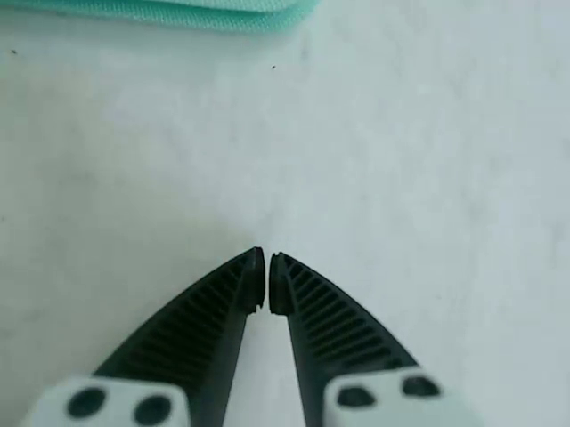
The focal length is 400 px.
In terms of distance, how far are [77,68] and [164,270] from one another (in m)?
0.092

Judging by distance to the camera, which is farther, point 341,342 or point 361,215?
point 361,215

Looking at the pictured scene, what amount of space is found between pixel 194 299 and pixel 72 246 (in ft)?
0.259

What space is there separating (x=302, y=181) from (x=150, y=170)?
0.065m

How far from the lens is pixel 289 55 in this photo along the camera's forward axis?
0.186 m

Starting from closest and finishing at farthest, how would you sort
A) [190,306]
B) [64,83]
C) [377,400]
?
[377,400] → [190,306] → [64,83]

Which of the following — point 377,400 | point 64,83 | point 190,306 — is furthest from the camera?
point 64,83

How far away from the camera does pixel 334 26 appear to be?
7.57 inches

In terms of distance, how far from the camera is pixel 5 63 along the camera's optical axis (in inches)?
6.36

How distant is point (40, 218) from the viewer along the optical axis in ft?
0.516

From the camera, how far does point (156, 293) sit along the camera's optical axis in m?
0.162

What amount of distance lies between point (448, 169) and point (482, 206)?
0.088 feet

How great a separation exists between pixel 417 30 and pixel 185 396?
0.200 meters

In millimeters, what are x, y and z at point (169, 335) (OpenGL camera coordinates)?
(-29, -28, -93)

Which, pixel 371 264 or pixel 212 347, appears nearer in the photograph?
pixel 212 347

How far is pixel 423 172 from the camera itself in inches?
7.87

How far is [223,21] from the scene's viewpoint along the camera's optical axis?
0.176 metres

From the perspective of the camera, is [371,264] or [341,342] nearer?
[341,342]

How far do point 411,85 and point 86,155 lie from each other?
15.4 centimetres

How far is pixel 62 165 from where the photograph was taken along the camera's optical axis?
0.161 metres

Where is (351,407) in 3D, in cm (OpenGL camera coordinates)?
(1.1, -3.5, -7.3)

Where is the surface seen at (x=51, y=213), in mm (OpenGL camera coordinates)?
(-95, 0, -158)

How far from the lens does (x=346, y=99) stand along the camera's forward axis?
0.622 ft
